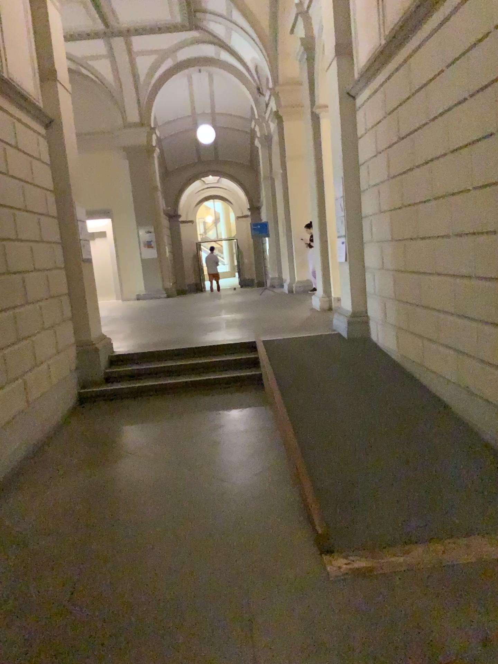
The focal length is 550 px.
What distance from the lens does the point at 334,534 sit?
2777mm

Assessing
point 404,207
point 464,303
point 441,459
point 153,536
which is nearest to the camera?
point 153,536

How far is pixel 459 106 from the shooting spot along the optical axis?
3557 mm

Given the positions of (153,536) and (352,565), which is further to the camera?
(153,536)

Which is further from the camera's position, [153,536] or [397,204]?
[397,204]

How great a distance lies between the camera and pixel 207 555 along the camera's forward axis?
9.00 ft

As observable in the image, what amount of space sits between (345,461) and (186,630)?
1.60m

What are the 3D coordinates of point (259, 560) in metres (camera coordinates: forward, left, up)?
(2.66, -0.05, -1.11)

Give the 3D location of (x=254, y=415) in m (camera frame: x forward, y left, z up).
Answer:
(4.93, -0.04, -0.76)

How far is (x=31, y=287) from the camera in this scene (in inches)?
190

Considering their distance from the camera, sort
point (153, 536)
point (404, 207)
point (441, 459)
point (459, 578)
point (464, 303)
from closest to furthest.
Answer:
point (459, 578) < point (153, 536) < point (441, 459) < point (464, 303) < point (404, 207)

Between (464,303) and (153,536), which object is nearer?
(153,536)

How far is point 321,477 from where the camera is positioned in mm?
3336

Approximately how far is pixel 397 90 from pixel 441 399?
105 inches

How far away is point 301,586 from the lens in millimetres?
2432

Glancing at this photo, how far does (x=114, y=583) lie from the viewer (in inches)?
101

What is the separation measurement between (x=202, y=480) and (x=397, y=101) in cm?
355

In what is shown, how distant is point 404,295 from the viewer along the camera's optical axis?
498 centimetres

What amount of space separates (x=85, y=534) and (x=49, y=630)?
780 millimetres

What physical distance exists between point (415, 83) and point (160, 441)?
3481mm

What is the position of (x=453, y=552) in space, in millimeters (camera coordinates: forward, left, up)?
(2561, -946, -1032)

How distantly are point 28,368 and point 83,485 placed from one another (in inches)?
53.6

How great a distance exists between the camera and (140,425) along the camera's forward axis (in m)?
4.97
